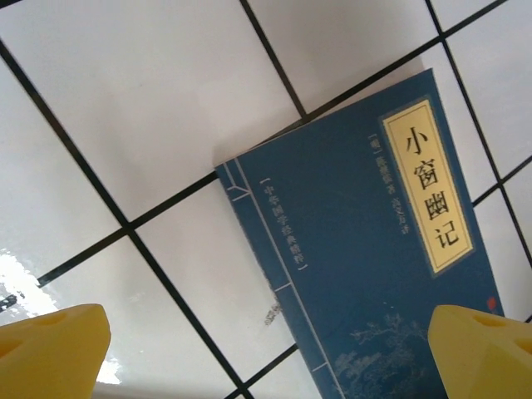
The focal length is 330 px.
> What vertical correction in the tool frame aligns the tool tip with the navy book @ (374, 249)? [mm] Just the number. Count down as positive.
27
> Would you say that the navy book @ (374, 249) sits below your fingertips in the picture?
no
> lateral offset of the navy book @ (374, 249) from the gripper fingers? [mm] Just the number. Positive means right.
56
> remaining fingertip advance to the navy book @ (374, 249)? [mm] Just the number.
74
